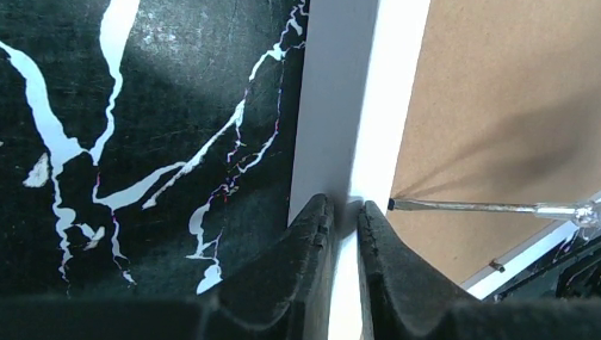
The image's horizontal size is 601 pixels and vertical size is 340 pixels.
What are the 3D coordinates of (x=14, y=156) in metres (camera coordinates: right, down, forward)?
(-0.057, -0.003, 0.109)

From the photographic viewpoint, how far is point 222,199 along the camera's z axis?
0.489 ft

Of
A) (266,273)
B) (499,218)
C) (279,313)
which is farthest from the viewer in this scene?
(499,218)

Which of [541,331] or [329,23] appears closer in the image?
[541,331]

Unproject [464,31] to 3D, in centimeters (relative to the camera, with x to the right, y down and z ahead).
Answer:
(5.2, -4.3, 15.6)

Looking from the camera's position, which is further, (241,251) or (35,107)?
(241,251)

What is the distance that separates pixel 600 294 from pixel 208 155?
51.0 cm

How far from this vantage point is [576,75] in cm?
22.1

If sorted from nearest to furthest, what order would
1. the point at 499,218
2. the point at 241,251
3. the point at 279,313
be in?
the point at 279,313
the point at 241,251
the point at 499,218

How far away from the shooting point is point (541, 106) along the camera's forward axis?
0.214m

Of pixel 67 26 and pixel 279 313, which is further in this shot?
pixel 67 26

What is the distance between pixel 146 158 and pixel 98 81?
0.91 inches

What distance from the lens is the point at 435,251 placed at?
0.225m

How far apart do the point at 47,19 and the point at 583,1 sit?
0.189 meters

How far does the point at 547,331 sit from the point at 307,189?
12.4cm

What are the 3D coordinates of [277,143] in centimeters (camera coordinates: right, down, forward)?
(-0.6, -0.8, 15.2)

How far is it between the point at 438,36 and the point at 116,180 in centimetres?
9.7

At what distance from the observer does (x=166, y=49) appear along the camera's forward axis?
0.117m

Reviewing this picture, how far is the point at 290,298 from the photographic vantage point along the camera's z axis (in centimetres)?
7.7

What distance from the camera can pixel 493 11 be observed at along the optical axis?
0.523 feet

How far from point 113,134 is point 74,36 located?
0.024 meters

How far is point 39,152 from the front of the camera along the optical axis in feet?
0.366

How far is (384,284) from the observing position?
0.082 m
